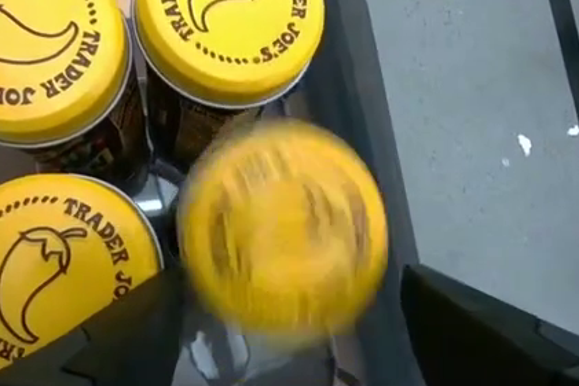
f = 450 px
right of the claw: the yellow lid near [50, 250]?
no
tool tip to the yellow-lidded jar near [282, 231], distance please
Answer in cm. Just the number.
1.7
